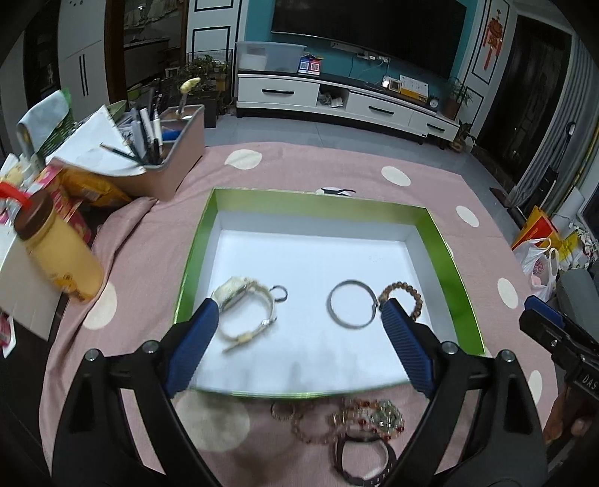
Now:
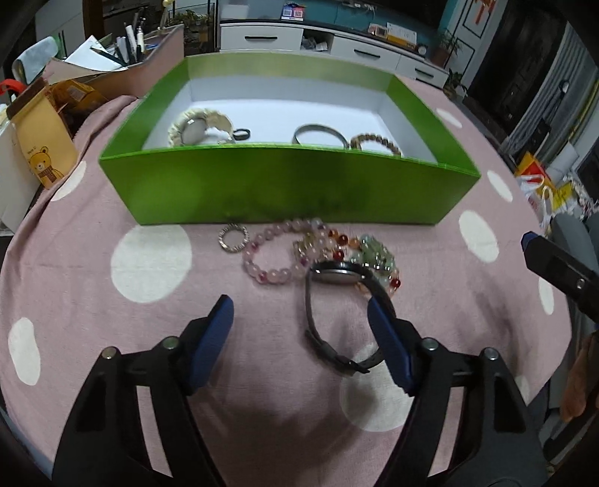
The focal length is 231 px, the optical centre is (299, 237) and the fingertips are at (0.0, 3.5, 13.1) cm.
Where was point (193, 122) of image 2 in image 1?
[235, 295]
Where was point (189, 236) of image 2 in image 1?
[246, 406]
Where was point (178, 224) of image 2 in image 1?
[234, 395]
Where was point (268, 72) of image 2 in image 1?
[300, 209]
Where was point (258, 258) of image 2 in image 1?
[303, 424]
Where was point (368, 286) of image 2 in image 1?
[382, 440]
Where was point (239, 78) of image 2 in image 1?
[272, 216]
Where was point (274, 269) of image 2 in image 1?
[315, 434]
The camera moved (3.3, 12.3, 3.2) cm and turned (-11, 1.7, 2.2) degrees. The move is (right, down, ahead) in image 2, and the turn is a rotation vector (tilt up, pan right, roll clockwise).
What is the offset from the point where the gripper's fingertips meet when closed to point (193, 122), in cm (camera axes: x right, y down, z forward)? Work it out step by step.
Match in image 1: (235, 295)
Lens distortion: too large to triangulate
Estimated depth ≈ 17.8 cm
Right of the camera ≈ -9.8 cm
Down from the camera ≈ -10.6 cm
From the fingertips = (right, down, depth) − fingertips = (-9.8, -10.6, 17.8) − (0.0, 3.5, 13.1) = (-9.8, -14.1, 4.7) cm
Between the fingers? no
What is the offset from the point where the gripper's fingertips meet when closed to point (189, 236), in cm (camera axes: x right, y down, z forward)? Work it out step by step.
Match in image 1: (246, 406)
Lens distortion: too large to triangulate
Estimated depth ≈ 15.8 cm
Right of the camera ≈ -8.2 cm
Down from the camera ≈ -0.1 cm
From the fingertips = (right, down, depth) − fingertips = (-8.2, -0.1, 15.8) − (0.0, 3.5, 13.1) = (-8.2, -3.6, 2.7) cm
Between the fingers? no
